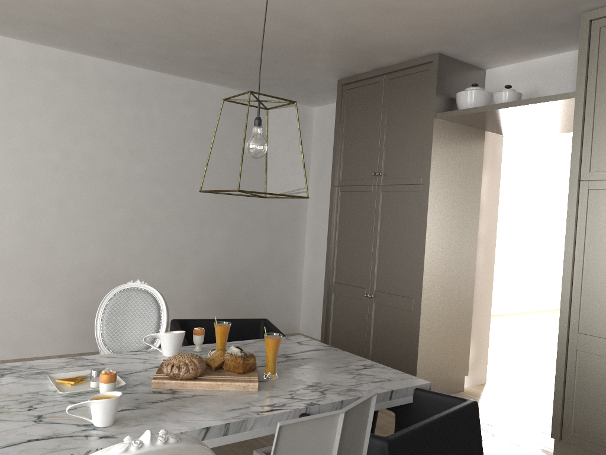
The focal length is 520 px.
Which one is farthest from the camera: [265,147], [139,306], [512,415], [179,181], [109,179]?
[179,181]

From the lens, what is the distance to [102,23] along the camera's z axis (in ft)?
11.2

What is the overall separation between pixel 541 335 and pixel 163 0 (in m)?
5.59

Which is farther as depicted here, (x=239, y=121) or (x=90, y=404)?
(x=239, y=121)

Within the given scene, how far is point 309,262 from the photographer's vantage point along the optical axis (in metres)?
5.46

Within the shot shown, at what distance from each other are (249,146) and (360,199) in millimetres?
2261

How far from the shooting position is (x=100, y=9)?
3173 mm

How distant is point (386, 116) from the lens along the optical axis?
3.94m

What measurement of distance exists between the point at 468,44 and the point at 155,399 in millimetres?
2839

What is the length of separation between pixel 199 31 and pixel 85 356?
2.25 metres

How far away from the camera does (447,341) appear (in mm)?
3739

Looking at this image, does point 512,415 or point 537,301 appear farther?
point 537,301

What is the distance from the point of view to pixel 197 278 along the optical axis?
15.8 ft

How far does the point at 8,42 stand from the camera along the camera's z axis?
3.83 meters

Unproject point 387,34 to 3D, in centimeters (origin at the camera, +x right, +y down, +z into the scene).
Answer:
(53, -120, 326)

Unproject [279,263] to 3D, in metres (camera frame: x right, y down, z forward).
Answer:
(-0.24, 0.37, 5.34)

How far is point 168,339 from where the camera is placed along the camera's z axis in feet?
7.07

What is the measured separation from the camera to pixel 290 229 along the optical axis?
5.41m

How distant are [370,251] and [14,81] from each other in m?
2.93

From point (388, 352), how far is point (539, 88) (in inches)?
82.4

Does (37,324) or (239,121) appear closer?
(37,324)

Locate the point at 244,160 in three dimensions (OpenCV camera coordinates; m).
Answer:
(-0.56, -0.65, 5.05)

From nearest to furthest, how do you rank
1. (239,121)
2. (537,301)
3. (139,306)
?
(139,306) < (239,121) < (537,301)
